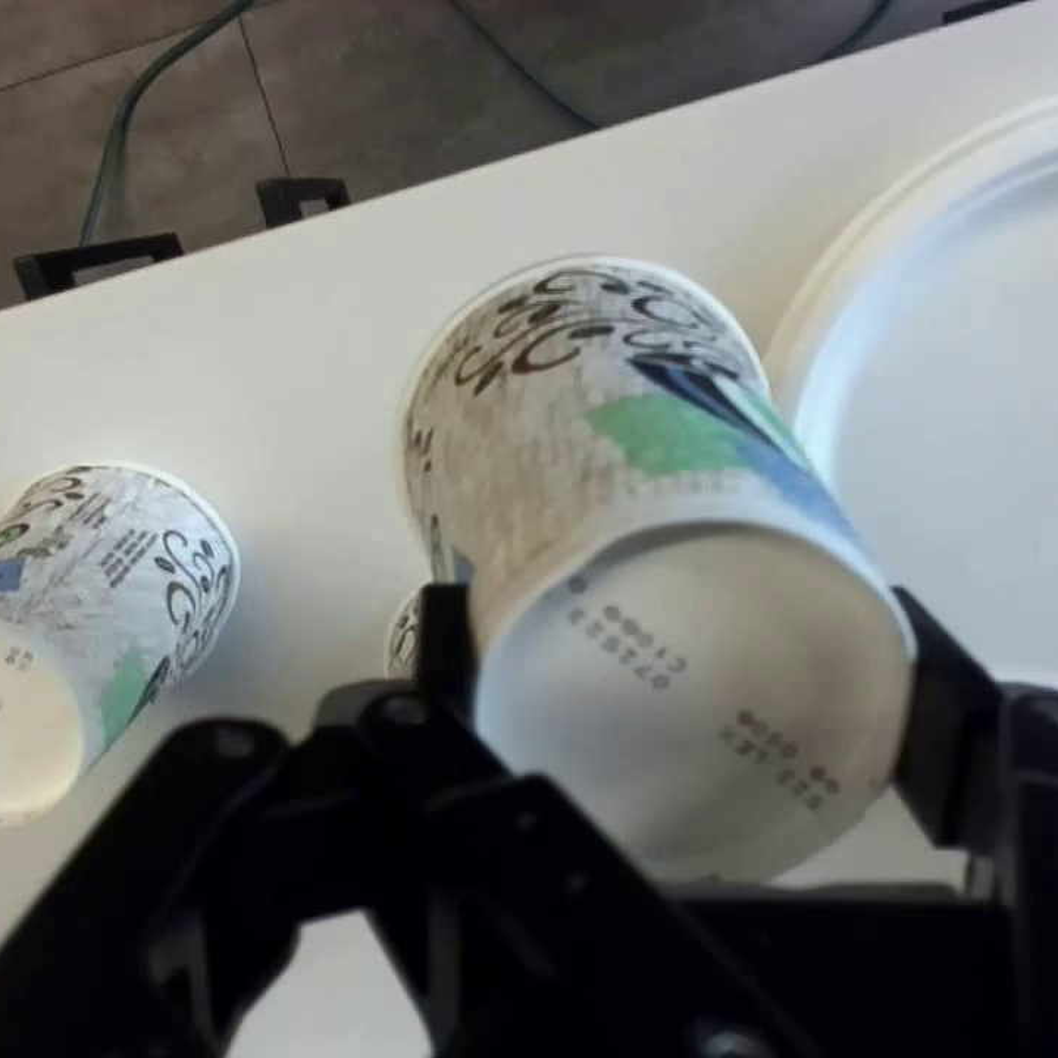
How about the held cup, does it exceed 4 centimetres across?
yes
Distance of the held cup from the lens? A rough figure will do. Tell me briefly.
Looking through the camera, the held cup is about 15 centimetres away.
